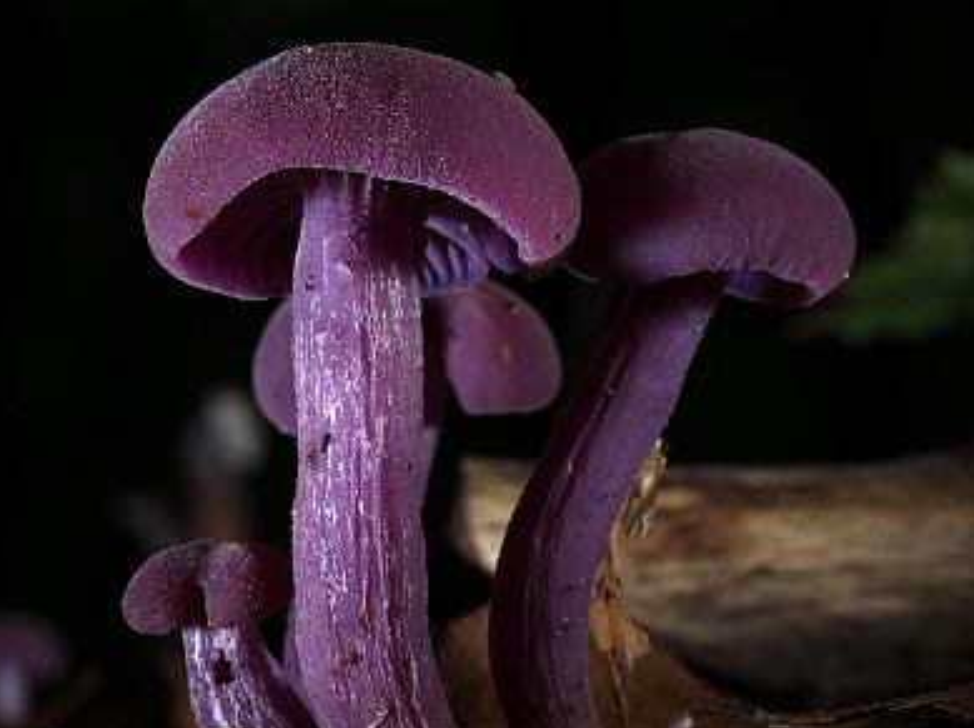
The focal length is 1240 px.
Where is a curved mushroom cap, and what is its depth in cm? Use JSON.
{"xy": [356, 133], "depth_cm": 10.4}
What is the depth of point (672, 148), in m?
0.121
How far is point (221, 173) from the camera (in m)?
0.107
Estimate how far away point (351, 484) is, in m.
0.116
